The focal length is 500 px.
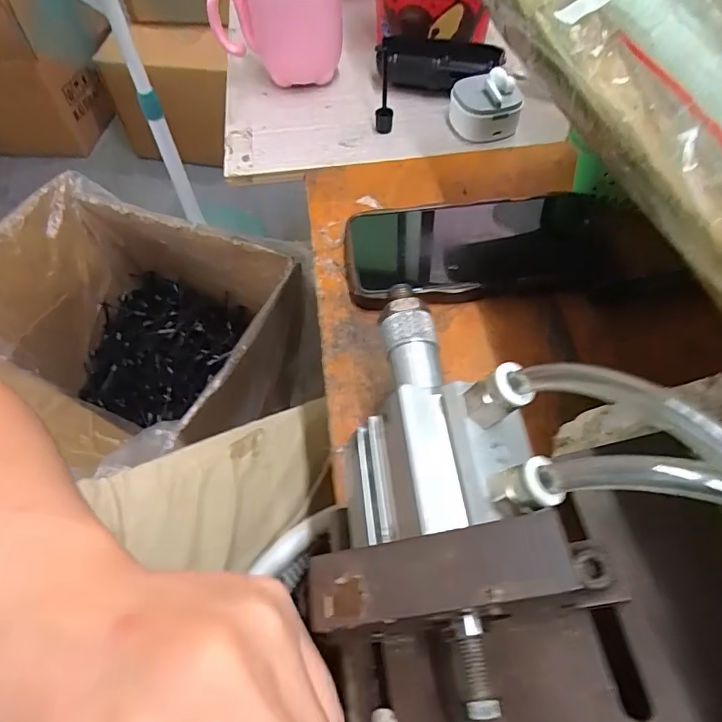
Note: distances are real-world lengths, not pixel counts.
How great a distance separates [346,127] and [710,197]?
33.4cm

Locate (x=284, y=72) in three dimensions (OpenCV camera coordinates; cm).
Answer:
(-8.0, -30.5, 52.3)

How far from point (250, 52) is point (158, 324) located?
58.7 centimetres

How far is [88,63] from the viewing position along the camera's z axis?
1.473 m

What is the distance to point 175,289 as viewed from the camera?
3.223 ft

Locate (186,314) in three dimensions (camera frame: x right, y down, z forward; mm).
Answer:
(-328, -86, 928)

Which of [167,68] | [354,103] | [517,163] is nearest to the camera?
[517,163]

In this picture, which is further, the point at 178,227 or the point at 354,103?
the point at 178,227

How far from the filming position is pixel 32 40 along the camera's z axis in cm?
144.4

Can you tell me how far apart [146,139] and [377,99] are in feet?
4.634

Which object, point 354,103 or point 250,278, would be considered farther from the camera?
point 250,278

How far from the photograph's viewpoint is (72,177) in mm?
849

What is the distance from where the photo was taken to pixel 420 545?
13.5cm

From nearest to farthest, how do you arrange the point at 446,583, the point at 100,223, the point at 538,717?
the point at 446,583 → the point at 538,717 → the point at 100,223

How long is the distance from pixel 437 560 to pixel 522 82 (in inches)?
17.88

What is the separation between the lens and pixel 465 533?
134 millimetres

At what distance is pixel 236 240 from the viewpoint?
28.86 inches

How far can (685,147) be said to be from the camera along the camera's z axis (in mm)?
160

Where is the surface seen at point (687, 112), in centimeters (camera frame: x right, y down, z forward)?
(10.8, -8.2, 16.3)

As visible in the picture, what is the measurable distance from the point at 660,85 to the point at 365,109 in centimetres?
30.2

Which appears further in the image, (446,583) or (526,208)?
(526,208)

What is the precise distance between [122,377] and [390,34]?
0.764 m

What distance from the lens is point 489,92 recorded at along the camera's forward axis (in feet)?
1.252
